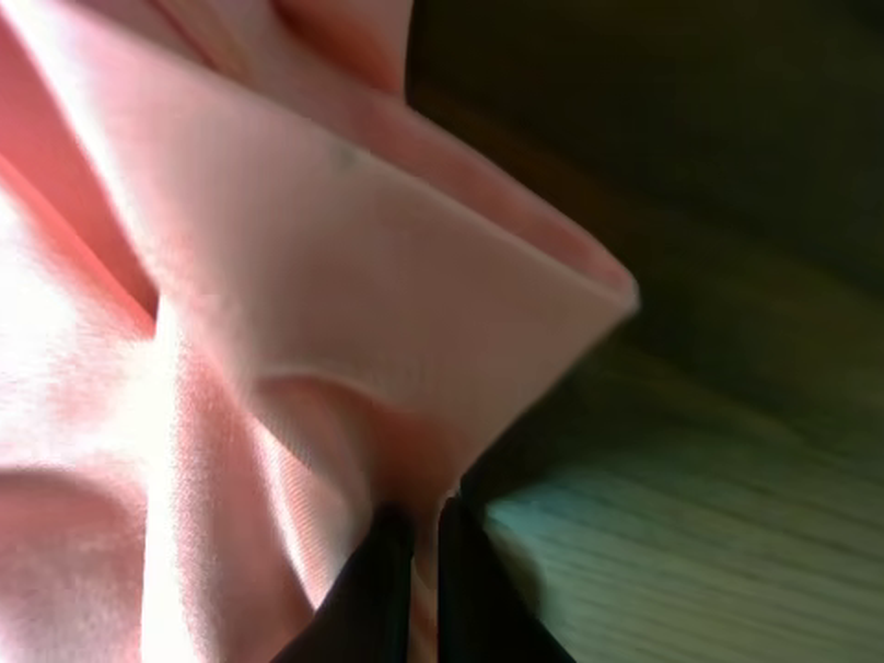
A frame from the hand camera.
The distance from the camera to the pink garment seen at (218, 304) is nine centimetres.
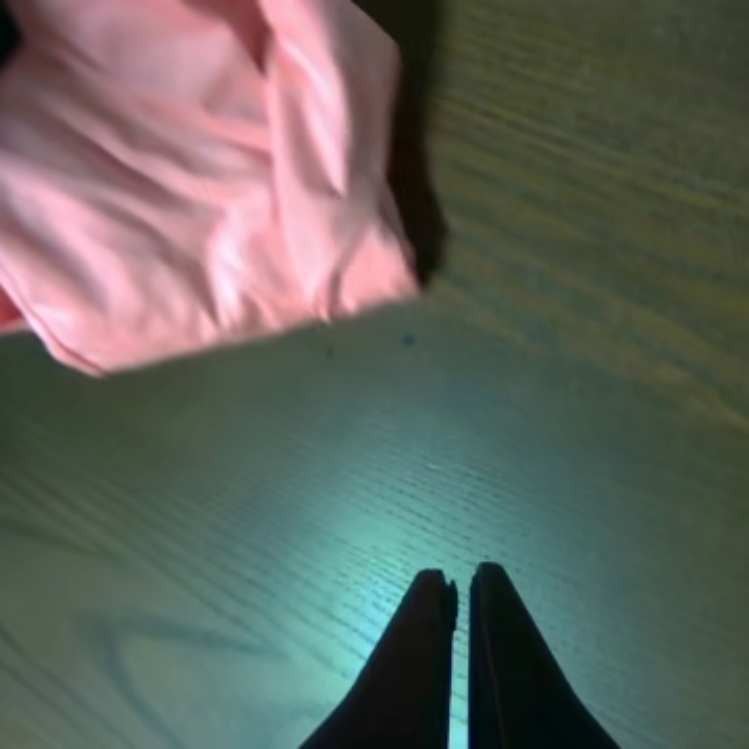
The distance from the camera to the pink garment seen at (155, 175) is twenty-seven centimetres.
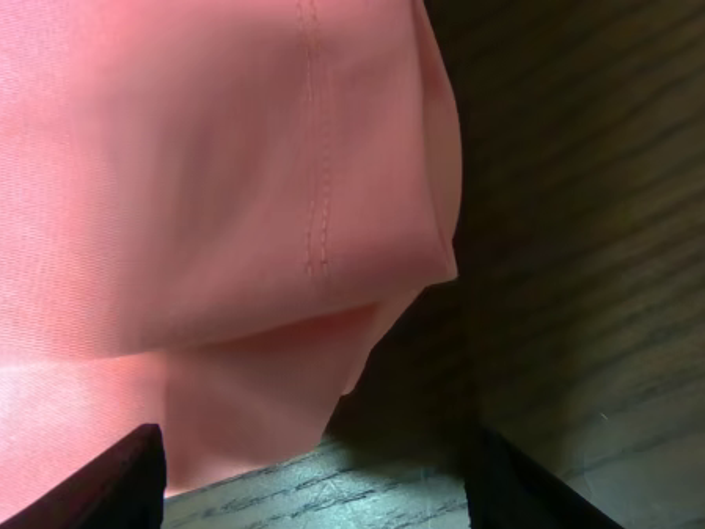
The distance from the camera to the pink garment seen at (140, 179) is nine centimetres.
